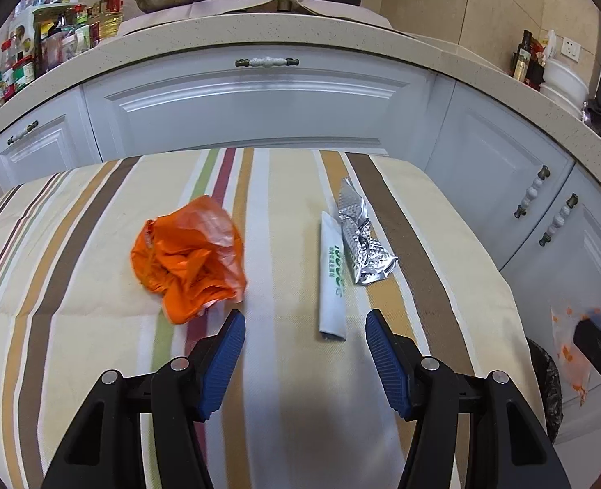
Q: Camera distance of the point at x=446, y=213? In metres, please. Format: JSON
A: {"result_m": 0.23}
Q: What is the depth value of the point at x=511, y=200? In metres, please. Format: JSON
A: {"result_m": 0.36}
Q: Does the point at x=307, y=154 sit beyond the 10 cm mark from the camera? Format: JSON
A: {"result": true}
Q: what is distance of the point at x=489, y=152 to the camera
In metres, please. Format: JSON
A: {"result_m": 0.39}
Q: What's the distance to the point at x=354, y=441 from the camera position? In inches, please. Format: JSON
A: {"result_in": 4}
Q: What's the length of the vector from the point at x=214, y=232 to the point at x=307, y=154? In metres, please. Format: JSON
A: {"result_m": 0.20}
